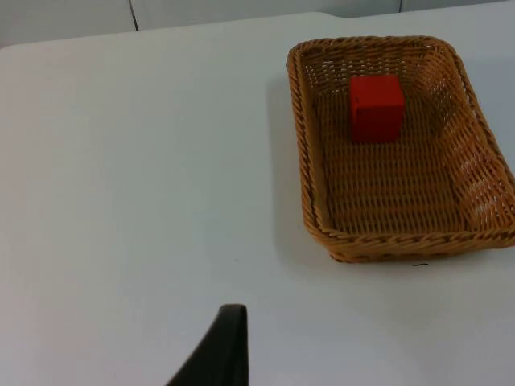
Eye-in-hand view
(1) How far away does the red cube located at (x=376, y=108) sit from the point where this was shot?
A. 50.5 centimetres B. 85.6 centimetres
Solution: A.
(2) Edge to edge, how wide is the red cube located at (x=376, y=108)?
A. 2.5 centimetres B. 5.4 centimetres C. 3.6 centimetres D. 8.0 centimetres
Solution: B.
